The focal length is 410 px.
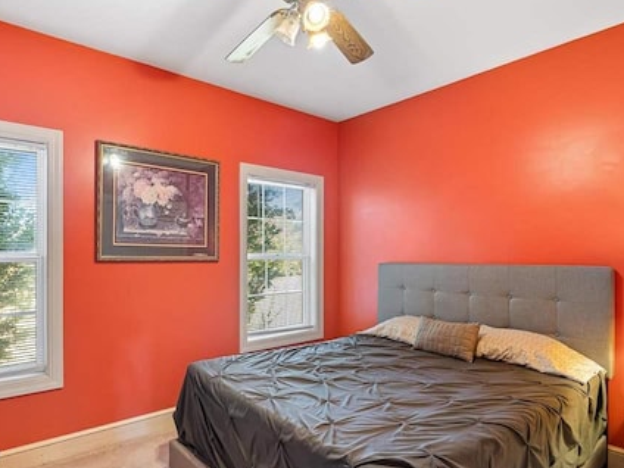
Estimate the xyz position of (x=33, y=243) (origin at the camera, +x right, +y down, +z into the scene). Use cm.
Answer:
(-182, 6, 242)

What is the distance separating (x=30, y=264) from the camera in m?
2.40

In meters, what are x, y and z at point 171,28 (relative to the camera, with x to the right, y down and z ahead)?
(-0.89, -1.28, 2.49)

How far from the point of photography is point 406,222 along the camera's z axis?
3.84 m

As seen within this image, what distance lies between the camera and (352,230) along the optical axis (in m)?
4.28

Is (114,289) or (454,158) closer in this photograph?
(114,289)

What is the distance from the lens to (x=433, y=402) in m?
1.96

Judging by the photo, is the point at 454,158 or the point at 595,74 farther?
the point at 454,158

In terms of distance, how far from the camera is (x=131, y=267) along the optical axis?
111 inches

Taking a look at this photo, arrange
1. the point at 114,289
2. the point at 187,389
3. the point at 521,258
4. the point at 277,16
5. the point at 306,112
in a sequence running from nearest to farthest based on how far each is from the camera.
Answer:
the point at 277,16
the point at 187,389
the point at 114,289
the point at 521,258
the point at 306,112

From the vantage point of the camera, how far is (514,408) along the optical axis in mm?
1908

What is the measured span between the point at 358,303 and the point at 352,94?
1.99m

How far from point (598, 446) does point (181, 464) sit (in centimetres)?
241

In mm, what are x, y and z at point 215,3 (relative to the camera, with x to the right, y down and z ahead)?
(-553, -1288, 2276)

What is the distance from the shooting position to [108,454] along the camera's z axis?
2504 millimetres

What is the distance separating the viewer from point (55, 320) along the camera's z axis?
2.40m

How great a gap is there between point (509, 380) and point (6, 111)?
3.30 meters

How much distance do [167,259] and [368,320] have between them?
2.09 metres

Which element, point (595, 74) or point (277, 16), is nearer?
point (277, 16)

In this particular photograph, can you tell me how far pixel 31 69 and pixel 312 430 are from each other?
8.72ft

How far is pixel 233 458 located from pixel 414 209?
2.65 m

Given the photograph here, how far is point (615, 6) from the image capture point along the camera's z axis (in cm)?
263

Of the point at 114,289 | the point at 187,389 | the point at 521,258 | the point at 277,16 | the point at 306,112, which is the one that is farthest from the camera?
the point at 306,112
